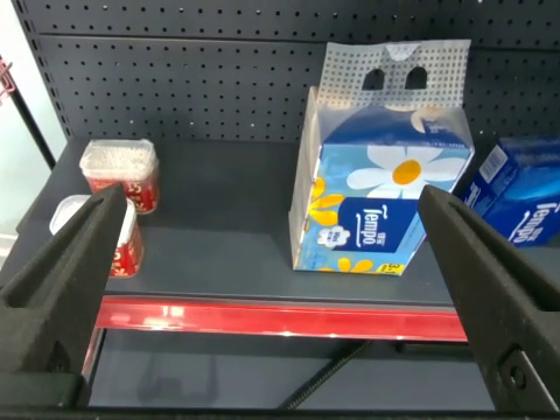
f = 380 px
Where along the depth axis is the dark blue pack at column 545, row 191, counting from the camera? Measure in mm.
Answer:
457
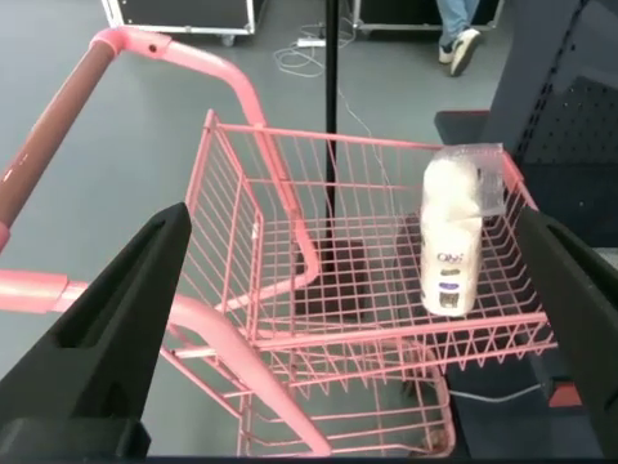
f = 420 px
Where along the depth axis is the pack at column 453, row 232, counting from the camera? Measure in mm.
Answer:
486
